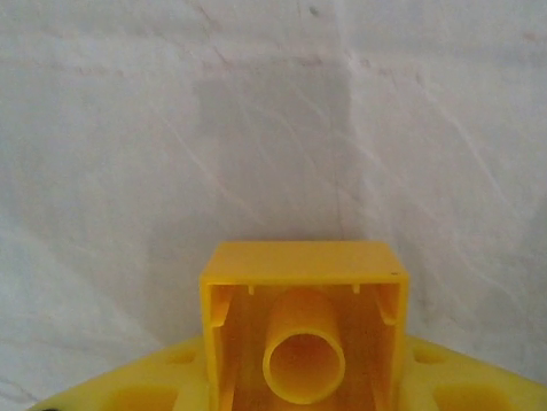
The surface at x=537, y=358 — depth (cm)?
About 9.7 cm from the camera.
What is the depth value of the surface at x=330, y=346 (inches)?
That's 3.1 in.
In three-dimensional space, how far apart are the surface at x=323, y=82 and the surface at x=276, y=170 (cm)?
It comes to 1.9 cm.
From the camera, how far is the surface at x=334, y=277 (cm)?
The depth is 6.8 cm.
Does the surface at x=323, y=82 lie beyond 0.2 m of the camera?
No.
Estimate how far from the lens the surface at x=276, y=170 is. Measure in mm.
89 mm from the camera.
